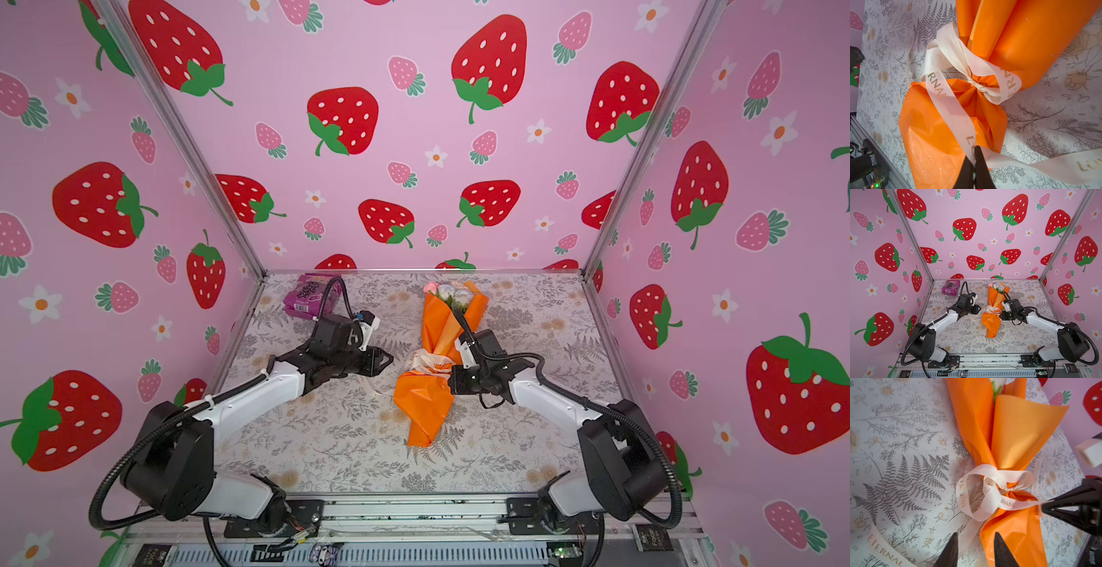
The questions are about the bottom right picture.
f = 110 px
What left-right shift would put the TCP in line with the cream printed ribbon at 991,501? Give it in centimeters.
2.4 cm to the right.

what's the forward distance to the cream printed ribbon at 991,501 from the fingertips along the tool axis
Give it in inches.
2.8 in.

